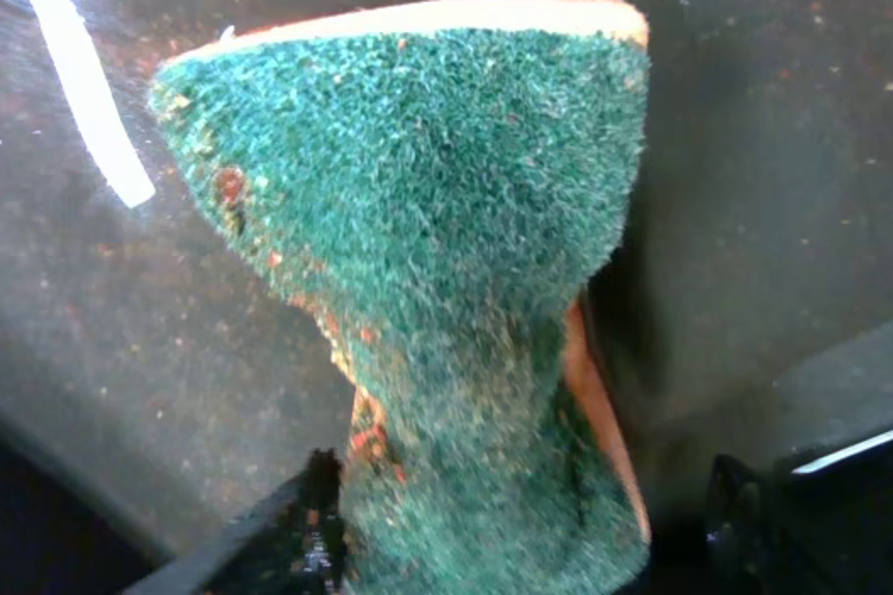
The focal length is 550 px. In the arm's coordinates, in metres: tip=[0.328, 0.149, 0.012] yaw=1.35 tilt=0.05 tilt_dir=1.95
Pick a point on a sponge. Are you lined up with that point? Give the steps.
Sponge: at (405, 138)
Spot straight below the gripper: (524, 486)
Offset right in the picture ≈ -0.016 m
Offset up in the picture ≈ 0.060 m
Picture right, in the arm's axes = (cos(yaw), sin(yaw)) = (cos(1.35), sin(1.35)) = (0.219, 0.976)
Picture up, in the arm's axes = (-sin(yaw), cos(yaw)) = (-0.976, 0.219)
Move = offset right × picture right + offset up × picture up = -0.016 × (0.219, 0.976) + 0.060 × (-0.976, 0.219) = (-0.062, -0.002) m
Target = tip + move = (0.328, 0.149) + (-0.062, -0.002) = (0.266, 0.147) m
Length of the move = √((-0.062)² + (-0.002)²) = 0.062 m
Lined up (within 0.02 m)? 0.062 ≥ 0.02, so no
